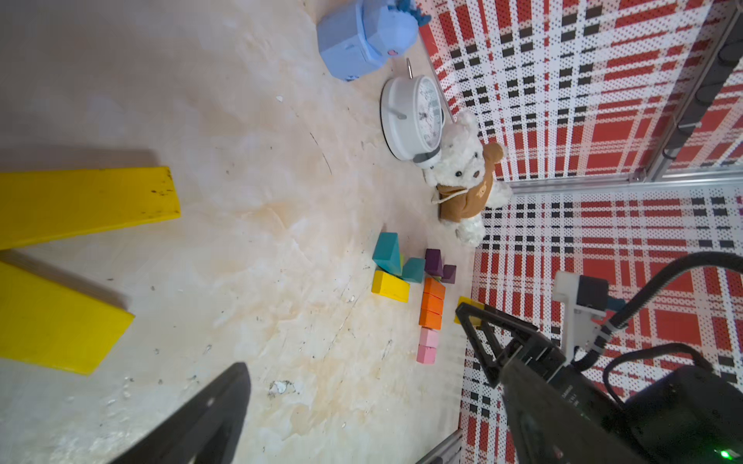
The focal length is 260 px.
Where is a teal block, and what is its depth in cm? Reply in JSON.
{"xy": [385, 256], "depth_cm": 35.7}
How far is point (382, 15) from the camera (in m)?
0.23
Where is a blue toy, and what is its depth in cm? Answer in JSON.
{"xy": [370, 31], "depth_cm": 24.6}
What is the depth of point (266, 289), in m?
0.23
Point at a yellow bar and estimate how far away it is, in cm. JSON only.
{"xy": [140, 192], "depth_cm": 14.6}
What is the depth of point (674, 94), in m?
0.52
